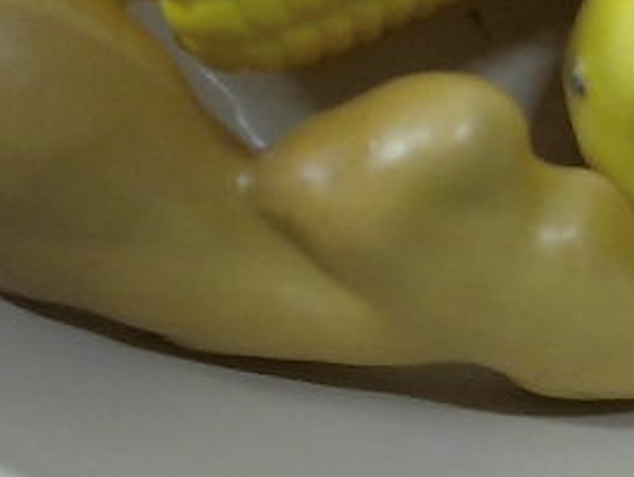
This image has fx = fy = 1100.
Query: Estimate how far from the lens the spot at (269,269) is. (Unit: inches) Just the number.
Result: 6.0
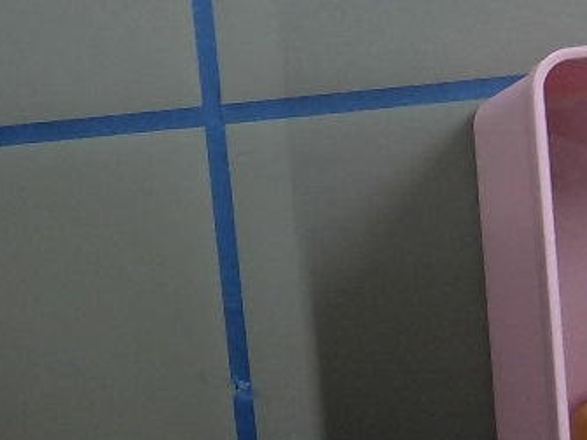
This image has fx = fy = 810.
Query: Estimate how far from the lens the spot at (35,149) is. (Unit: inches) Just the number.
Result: 15.2
